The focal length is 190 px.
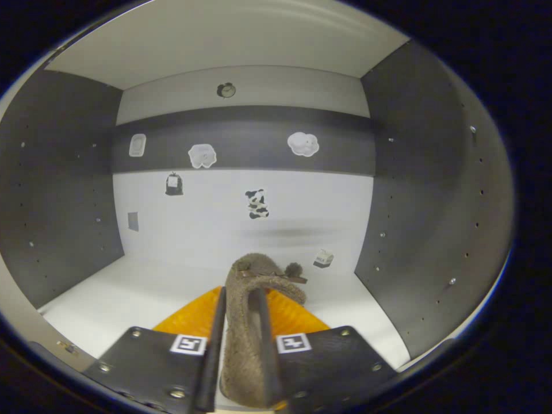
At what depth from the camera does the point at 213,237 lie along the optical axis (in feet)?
1.018

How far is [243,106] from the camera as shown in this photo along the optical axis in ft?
0.847

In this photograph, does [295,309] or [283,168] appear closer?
[295,309]

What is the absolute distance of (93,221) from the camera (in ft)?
0.705

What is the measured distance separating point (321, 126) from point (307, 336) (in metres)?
0.307

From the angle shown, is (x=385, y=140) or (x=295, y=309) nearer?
(x=295, y=309)

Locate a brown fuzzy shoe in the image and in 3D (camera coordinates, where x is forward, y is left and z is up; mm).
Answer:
(246, 333), at (96, 15, -96)

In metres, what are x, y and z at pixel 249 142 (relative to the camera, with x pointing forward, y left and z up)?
(0.275, 0.039, 0.115)

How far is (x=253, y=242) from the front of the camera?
12.45 inches

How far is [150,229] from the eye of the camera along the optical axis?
0.298 meters

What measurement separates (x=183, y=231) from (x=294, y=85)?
35.7cm

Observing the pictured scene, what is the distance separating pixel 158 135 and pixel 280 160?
0.724 feet

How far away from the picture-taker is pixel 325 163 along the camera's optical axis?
290 mm

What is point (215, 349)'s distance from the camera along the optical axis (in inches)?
2.23

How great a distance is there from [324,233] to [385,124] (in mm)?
238

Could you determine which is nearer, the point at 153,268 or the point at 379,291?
the point at 379,291

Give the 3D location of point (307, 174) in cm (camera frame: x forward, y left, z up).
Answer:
(29.3, -5.2, 5.9)

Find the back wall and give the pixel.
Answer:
(240, 213)

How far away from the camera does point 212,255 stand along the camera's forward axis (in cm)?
31.8
